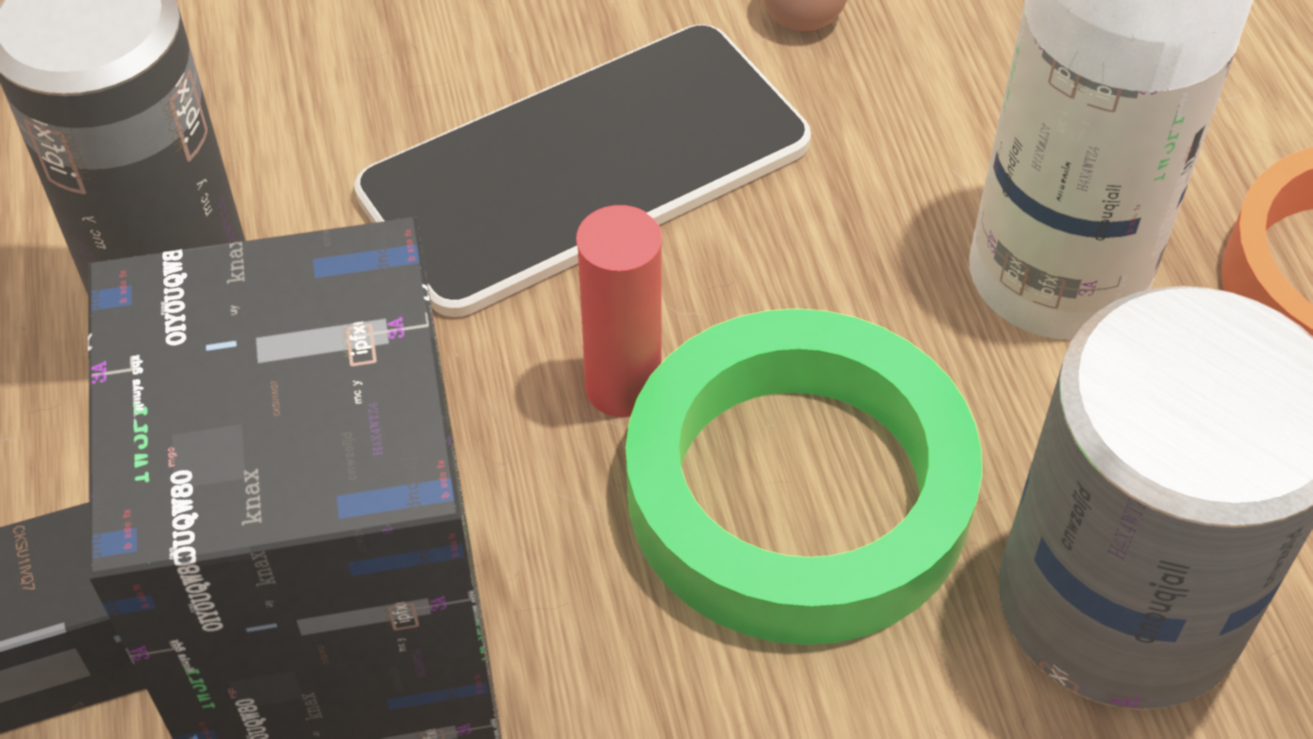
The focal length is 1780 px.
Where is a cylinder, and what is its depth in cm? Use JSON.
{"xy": [619, 305], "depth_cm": 53.1}
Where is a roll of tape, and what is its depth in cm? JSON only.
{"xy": [777, 581], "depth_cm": 51.5}
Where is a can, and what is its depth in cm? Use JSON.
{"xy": [1162, 496], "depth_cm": 43.2}
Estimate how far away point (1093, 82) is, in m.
0.505
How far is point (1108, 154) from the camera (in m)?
0.524
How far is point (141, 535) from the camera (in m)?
0.314
